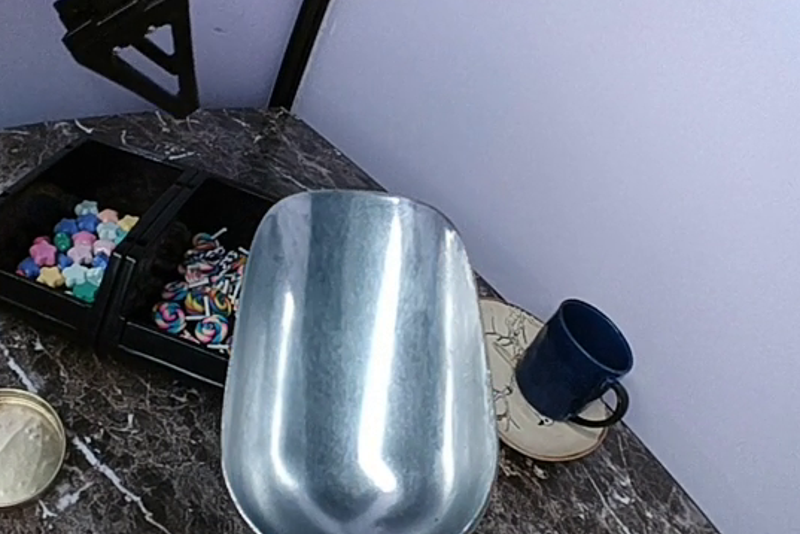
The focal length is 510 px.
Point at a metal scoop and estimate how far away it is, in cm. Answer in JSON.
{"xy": [356, 358], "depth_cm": 11.7}
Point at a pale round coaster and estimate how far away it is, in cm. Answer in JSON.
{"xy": [528, 424], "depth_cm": 44.8}
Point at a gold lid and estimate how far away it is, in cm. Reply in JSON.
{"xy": [3, 449], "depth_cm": 26.3}
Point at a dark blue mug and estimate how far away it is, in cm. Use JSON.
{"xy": [572, 360], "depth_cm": 41.5}
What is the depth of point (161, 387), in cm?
34.7
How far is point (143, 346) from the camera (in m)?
0.321
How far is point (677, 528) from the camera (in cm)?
43.9
